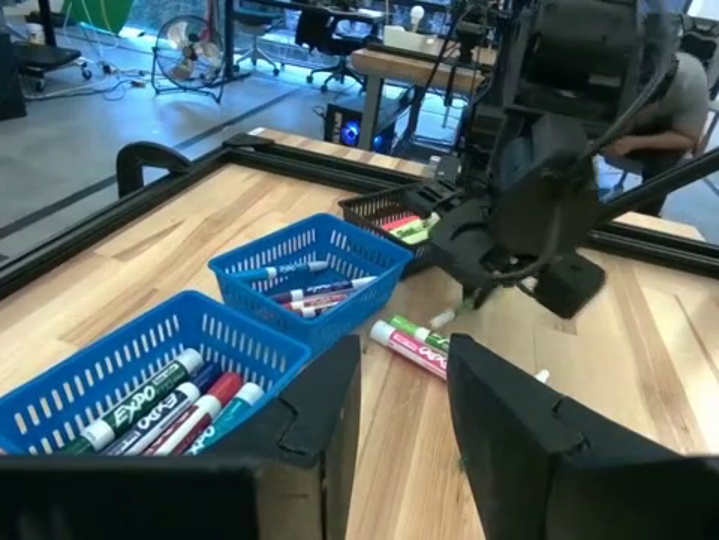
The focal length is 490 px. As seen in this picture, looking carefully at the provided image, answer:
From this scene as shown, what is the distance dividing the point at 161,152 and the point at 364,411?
450mm

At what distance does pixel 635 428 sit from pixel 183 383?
347 mm

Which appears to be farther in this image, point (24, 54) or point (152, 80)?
point (152, 80)

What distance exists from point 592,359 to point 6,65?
3.809m

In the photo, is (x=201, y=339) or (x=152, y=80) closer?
(x=201, y=339)

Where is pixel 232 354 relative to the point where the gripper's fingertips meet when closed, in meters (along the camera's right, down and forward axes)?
(-0.102, 0.041, 0.240)

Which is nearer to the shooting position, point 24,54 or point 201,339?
point 201,339

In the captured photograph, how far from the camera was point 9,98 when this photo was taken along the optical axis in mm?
3106

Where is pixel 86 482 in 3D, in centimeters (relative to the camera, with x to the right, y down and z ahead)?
(-2.0, 1.6, 3.5)

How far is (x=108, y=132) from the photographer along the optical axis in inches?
124.29

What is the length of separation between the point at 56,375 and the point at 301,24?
4703 mm

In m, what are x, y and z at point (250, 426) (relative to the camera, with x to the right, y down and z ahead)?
(-0.015, 0.021, 0.065)

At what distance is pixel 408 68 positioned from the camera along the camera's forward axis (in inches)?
70.89

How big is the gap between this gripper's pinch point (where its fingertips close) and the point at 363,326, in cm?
33.5

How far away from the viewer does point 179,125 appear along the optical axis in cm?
344.6

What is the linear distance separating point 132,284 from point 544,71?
0.385 metres

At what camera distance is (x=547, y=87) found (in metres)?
0.322

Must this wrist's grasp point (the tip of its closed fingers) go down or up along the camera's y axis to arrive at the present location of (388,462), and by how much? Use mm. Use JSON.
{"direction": "down", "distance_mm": 108}

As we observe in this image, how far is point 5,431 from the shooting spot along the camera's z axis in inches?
10.06

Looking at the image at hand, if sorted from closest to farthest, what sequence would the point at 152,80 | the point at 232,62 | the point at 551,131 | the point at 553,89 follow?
the point at 551,131 → the point at 553,89 → the point at 152,80 → the point at 232,62

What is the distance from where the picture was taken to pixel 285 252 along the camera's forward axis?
46.6cm

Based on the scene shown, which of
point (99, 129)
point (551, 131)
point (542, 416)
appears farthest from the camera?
point (99, 129)

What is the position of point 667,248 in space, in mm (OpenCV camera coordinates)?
(413, -29, 645)

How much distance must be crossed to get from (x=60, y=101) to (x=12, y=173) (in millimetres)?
1367

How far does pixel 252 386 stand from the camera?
0.335 metres

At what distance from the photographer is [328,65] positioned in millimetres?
4820

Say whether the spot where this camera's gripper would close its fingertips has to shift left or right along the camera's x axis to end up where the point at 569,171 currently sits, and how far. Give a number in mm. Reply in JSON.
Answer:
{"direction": "right", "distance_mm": 112}
